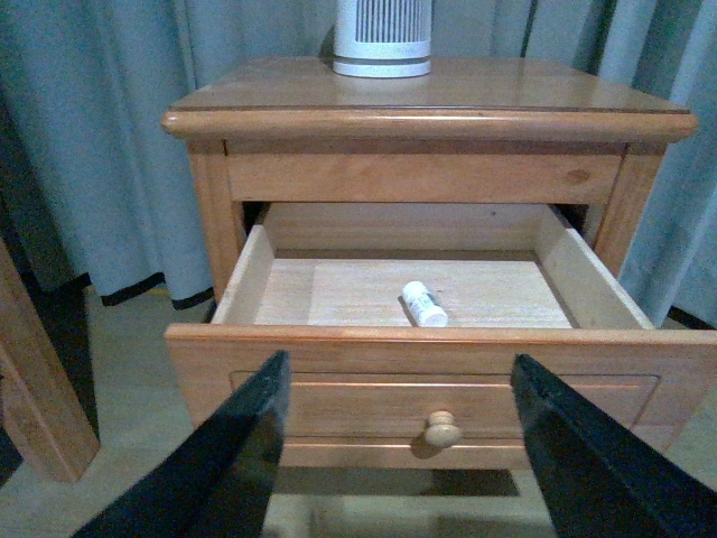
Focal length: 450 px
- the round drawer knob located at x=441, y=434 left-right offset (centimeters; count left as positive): -5.0
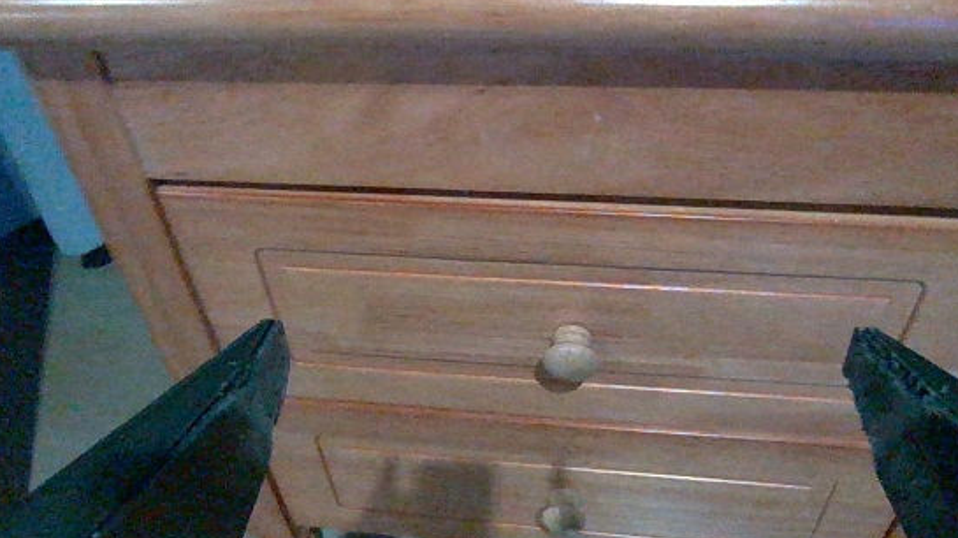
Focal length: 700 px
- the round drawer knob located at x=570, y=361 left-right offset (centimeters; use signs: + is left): -2.4
